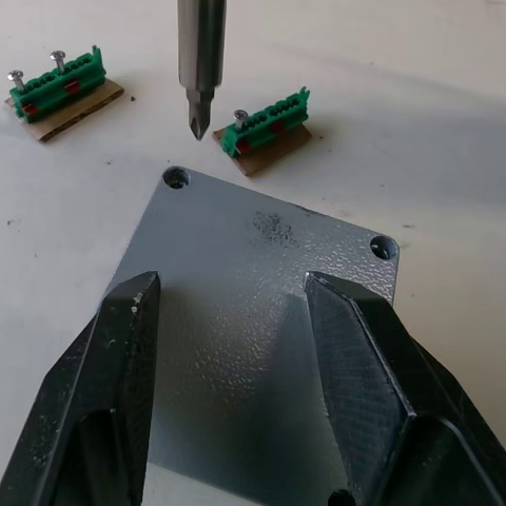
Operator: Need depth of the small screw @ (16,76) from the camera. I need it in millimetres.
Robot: 176 millimetres
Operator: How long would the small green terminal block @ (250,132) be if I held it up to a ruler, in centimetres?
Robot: 4.6 centimetres
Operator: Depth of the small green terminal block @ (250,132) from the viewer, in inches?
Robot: 7.3 inches
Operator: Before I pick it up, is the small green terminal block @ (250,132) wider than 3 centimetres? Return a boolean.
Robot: False
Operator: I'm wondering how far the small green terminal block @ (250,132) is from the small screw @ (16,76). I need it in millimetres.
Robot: 103 millimetres
